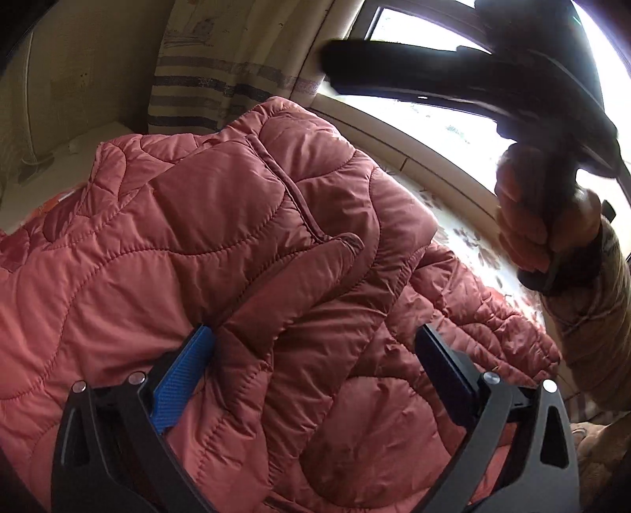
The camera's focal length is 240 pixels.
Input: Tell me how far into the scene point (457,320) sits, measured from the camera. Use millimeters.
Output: It's roughly 174 mm from the lens.
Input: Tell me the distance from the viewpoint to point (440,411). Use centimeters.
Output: Its depth is about 11.3 cm.
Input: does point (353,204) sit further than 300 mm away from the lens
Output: No
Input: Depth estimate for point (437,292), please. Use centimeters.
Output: Around 18.1 cm.
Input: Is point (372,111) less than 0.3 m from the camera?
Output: No
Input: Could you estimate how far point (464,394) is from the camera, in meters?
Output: The depth is 0.062 m.
